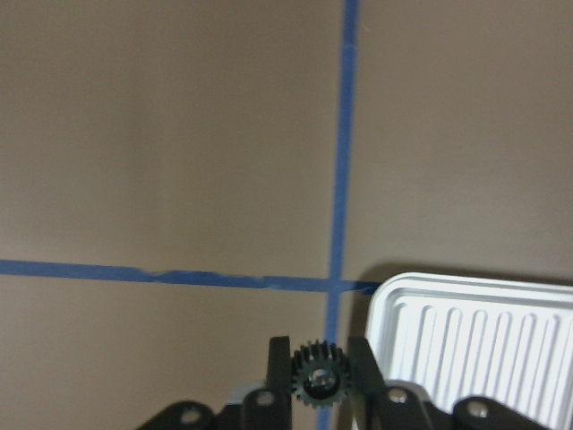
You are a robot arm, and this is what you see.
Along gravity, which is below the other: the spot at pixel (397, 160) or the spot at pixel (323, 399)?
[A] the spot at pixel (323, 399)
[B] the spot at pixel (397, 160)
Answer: B
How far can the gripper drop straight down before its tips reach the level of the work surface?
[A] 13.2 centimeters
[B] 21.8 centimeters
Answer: A
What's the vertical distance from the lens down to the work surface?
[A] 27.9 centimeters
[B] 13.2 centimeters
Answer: A
